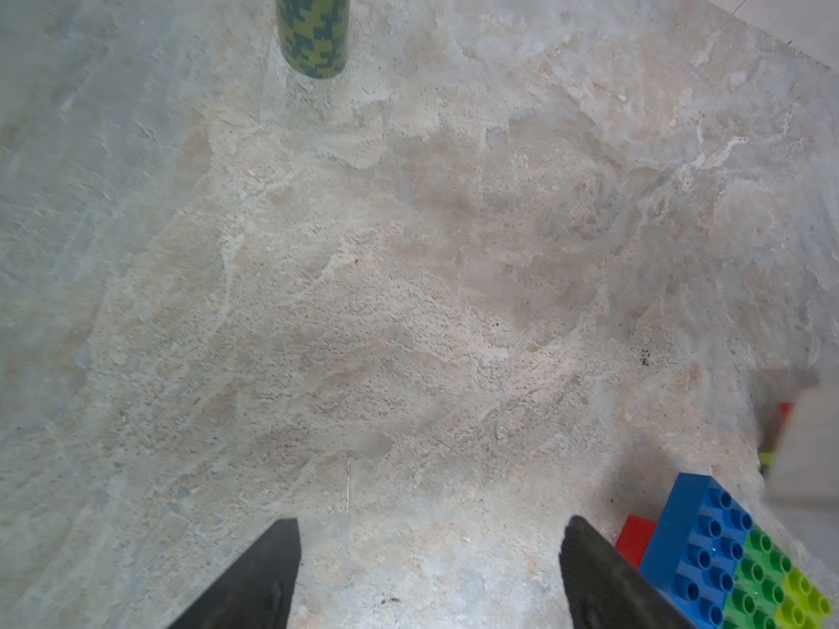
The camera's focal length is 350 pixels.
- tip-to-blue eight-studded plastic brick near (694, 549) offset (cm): 12.1 to the right, 6.8 down and 3.8 forward
